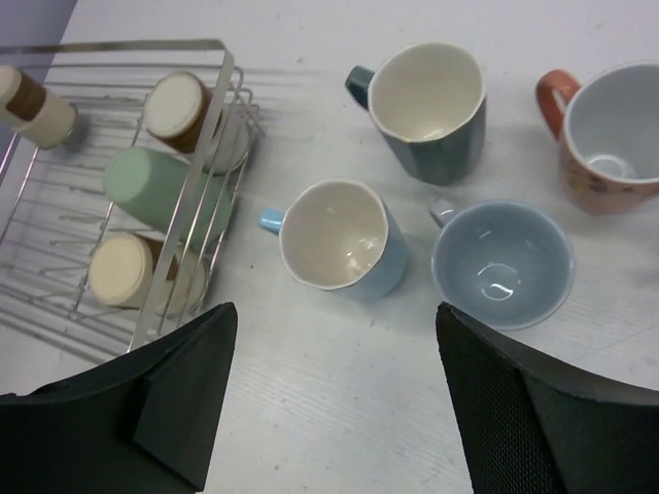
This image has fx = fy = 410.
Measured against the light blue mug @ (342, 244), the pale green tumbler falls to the left in the image.
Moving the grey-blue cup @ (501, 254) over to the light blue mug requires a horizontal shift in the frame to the left.
